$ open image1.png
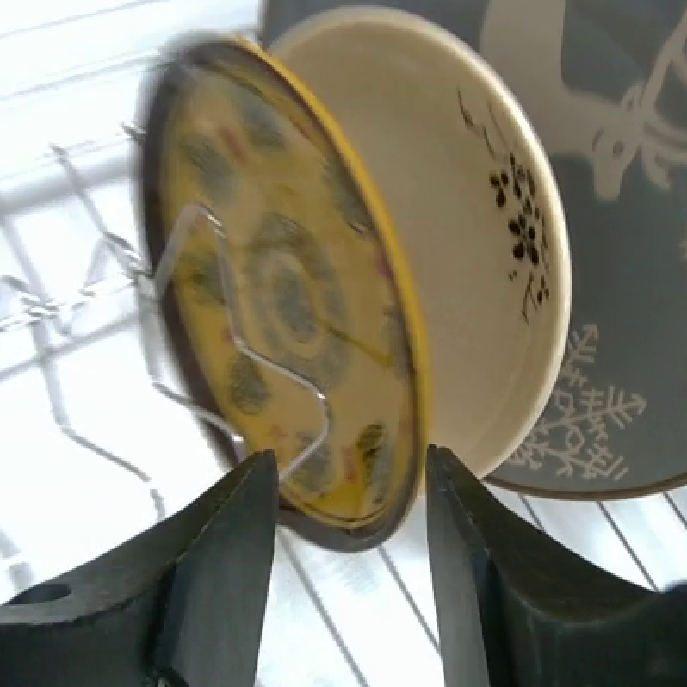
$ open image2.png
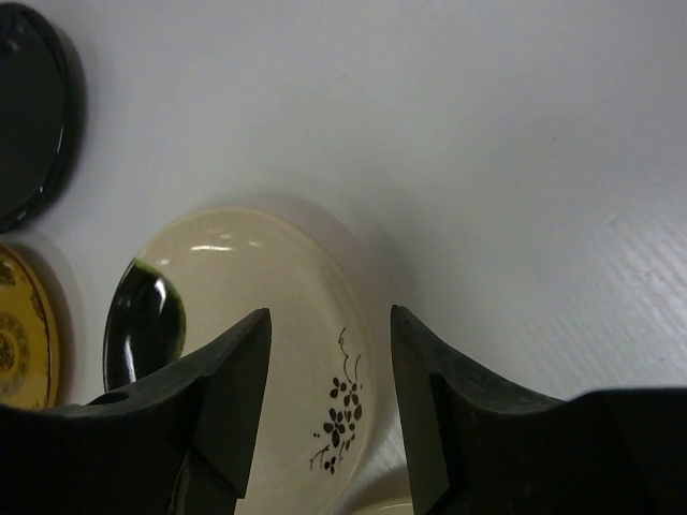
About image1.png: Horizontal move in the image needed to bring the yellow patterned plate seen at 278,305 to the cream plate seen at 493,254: right.
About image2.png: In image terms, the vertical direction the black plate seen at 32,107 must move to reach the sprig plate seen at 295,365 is down.
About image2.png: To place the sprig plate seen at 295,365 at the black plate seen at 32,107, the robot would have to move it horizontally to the left in the image.
